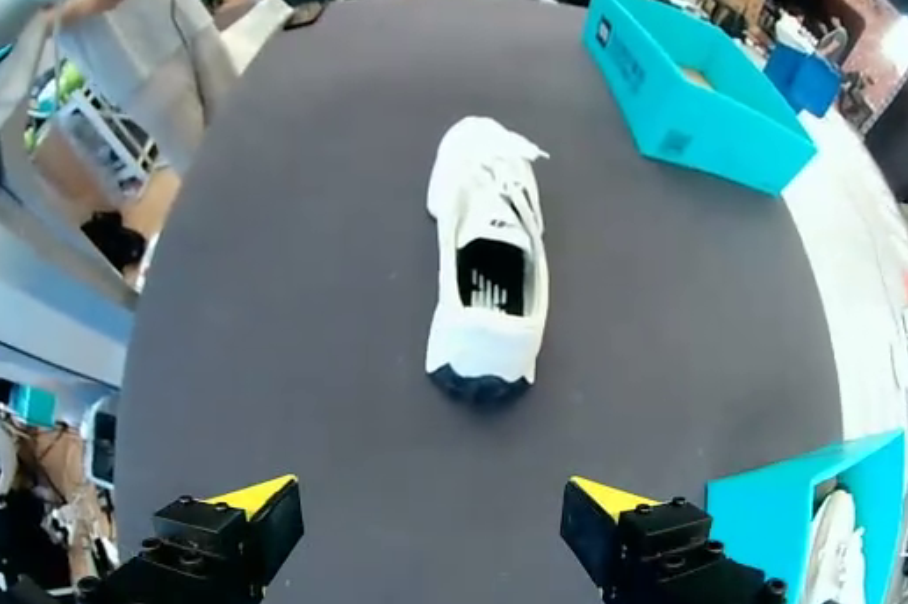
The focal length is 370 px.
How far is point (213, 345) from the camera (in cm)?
33.4
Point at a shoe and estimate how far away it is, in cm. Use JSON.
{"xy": [492, 295], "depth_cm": 29.9}
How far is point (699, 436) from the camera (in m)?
0.294
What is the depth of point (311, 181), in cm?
38.7
